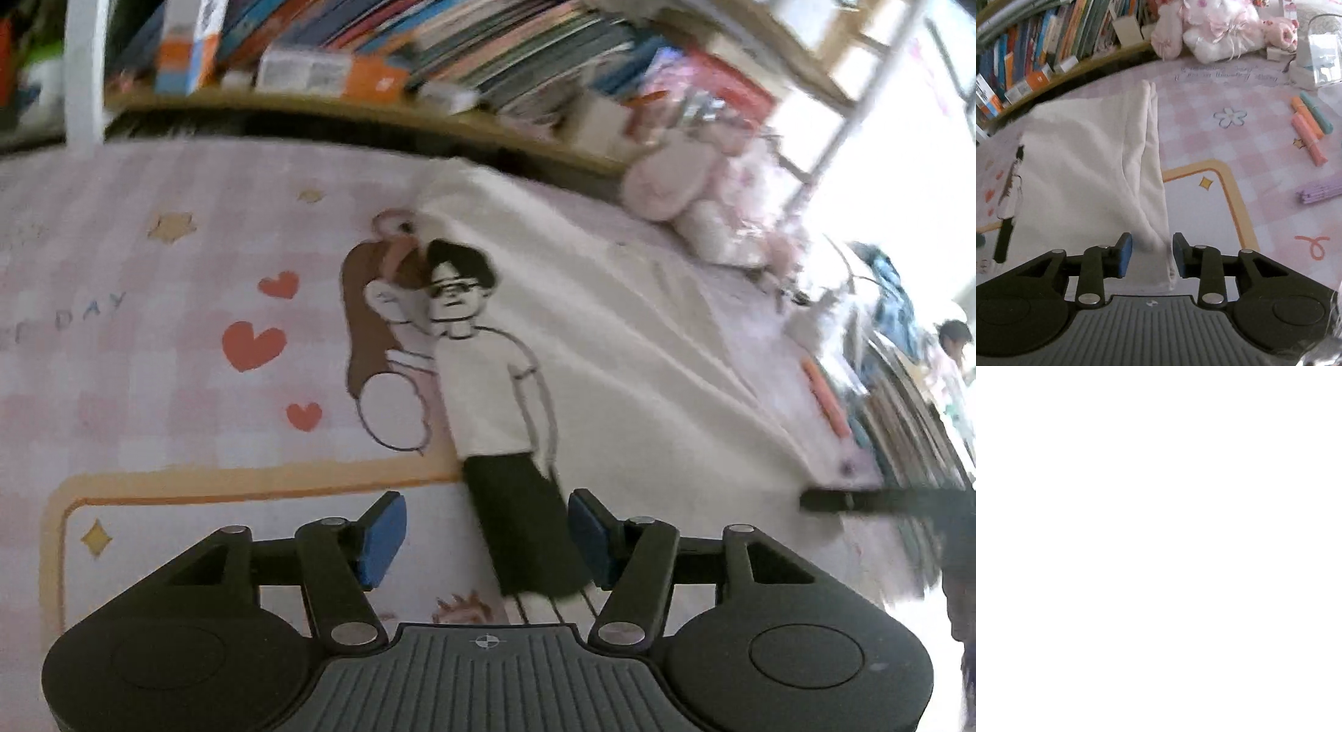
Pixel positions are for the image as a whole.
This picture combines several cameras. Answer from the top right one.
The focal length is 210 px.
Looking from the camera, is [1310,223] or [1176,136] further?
[1176,136]

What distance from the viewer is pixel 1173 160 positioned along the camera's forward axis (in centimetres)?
23.6

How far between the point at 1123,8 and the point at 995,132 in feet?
1.790

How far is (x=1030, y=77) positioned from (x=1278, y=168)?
22.18 inches

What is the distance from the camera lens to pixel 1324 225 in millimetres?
148

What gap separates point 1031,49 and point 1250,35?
0.509 meters

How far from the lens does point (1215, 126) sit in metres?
0.248

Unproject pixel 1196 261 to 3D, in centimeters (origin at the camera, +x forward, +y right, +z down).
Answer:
(8.7, 1.7, 3.4)

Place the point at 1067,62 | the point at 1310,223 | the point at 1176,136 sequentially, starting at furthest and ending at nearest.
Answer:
the point at 1067,62, the point at 1176,136, the point at 1310,223

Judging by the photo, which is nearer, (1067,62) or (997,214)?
(997,214)

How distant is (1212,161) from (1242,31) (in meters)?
0.268

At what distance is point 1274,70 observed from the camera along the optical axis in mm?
289

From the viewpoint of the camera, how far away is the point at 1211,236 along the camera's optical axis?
0.178 meters

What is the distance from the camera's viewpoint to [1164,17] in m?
0.315

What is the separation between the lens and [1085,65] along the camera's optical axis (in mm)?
417

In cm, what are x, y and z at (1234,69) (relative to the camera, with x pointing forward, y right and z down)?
(31.4, 13.4, -20.0)

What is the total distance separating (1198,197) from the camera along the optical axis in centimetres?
20.3
